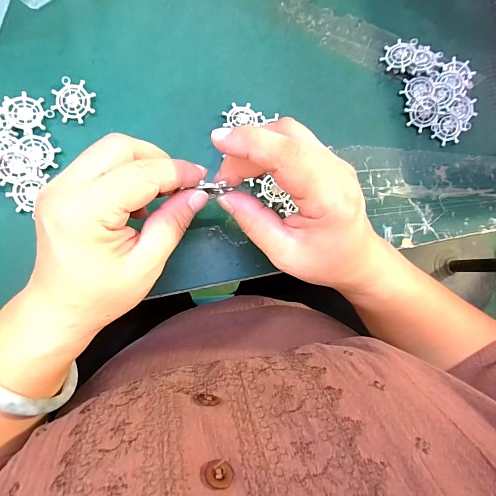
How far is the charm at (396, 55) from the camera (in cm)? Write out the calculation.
Edges: (379, 58), (412, 58)
Real span ≈ 3.0 cm
Span in the image = 412 - 379 = 33 px
Focal length ≈ 340 px
Depth = focal length * real span / span in the image = 340 * 3.0 / 33 = 30.9 cm
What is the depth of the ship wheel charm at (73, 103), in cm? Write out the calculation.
Edges: (66, 76), (66, 122)
Real span ≈ 3.6 cm
Span in the image = 122 - 76 = 46 px
Depth = focal length * real span / span in the image = 340 * 3.6 / 46 = 26.6 cm
